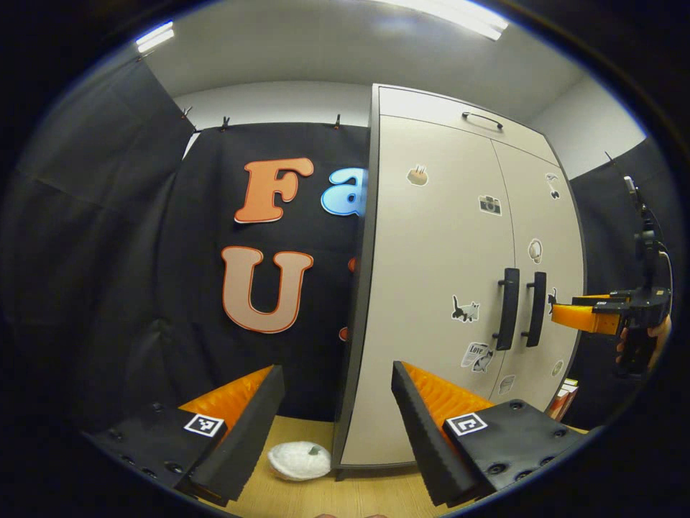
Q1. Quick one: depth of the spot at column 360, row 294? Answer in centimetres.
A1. Around 31.6 cm.

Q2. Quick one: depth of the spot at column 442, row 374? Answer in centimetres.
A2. Around 29.8 cm.

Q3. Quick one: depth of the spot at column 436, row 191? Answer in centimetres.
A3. Around 34.7 cm.

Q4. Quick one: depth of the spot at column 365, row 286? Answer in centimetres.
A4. Around 31.8 cm.

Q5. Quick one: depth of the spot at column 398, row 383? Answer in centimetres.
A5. Around 12.2 cm.

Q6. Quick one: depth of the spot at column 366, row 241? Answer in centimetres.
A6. Around 32.8 cm.

